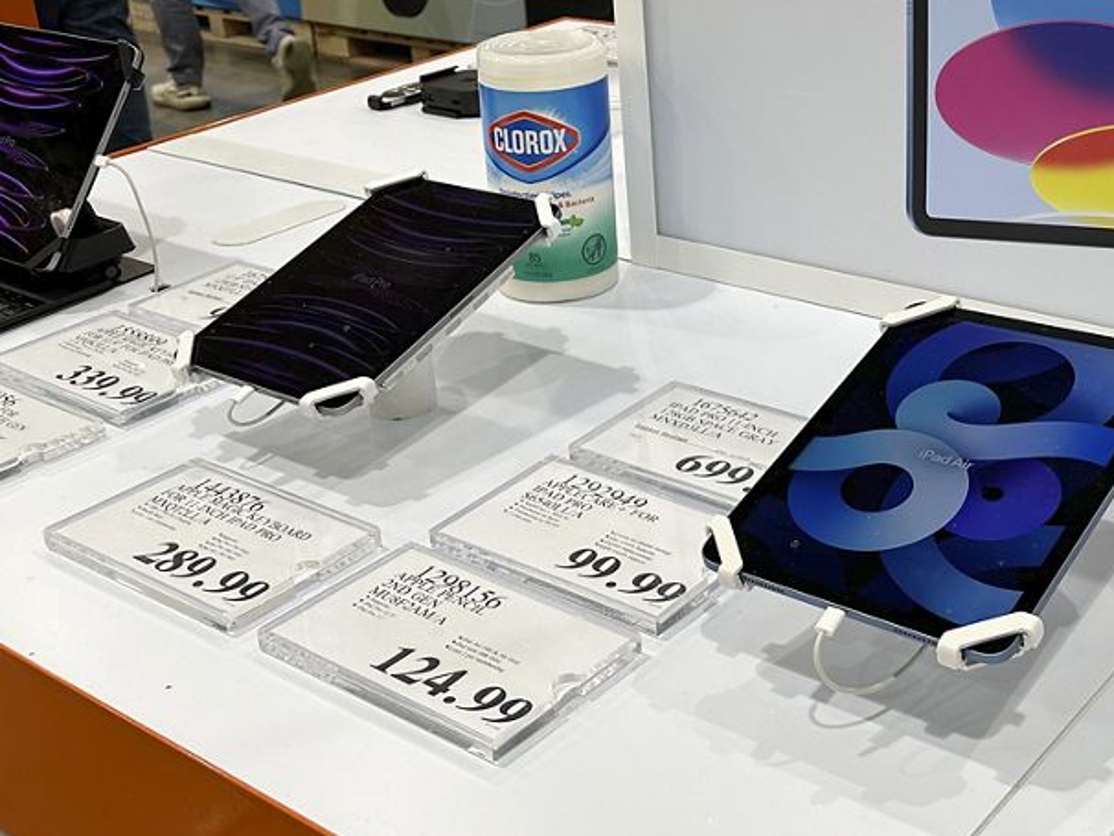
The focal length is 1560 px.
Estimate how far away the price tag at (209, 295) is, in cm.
129.4
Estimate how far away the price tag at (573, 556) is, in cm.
91.4
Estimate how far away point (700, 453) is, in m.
1.021
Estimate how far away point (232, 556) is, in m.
0.941
